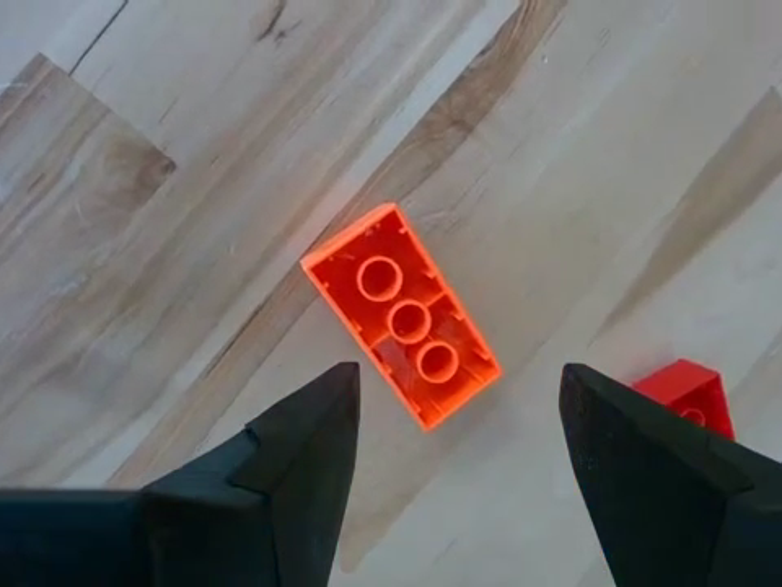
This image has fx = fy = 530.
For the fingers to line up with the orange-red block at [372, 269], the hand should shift 24 millimetres to the left.
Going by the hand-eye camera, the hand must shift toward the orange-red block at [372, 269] up.
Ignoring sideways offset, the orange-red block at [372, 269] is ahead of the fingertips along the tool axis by 52 millimetres.
